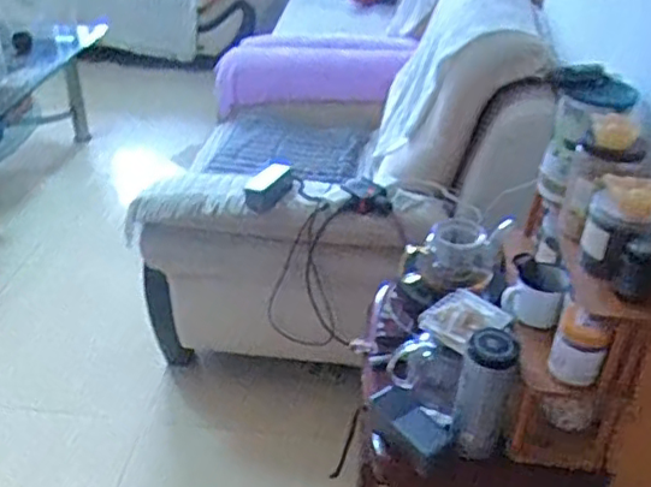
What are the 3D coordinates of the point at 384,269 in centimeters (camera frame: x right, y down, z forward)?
(11.8, 5.3, 143.5)

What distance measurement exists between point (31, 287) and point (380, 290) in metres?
1.255

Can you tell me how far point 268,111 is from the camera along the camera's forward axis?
199.5cm

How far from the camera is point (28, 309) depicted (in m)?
2.063

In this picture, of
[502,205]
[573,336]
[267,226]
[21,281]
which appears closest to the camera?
[573,336]

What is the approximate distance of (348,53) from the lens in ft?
6.856

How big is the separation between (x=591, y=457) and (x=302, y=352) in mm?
775

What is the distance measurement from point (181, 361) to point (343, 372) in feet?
1.308

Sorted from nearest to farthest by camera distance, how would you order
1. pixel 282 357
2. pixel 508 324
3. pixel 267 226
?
pixel 508 324, pixel 267 226, pixel 282 357

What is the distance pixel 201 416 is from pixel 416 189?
0.735 metres

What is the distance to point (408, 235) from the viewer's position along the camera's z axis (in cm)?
139.7

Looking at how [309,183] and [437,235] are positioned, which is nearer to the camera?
[437,235]

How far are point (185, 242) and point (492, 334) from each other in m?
0.804

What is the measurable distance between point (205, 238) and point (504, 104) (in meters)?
0.740

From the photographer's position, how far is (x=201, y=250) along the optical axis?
1.539 meters

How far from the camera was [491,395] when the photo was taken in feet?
3.019

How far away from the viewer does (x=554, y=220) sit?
42.02 inches

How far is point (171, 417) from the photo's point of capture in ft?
5.570

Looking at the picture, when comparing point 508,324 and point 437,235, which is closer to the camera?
point 508,324

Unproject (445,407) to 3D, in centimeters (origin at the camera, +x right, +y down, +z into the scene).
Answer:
(17.2, 23.4, 101.7)

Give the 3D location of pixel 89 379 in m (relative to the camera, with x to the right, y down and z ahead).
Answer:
(-0.586, 0.338, 1.777)

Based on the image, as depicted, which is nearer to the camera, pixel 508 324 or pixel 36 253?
pixel 508 324

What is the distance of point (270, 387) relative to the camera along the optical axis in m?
1.667
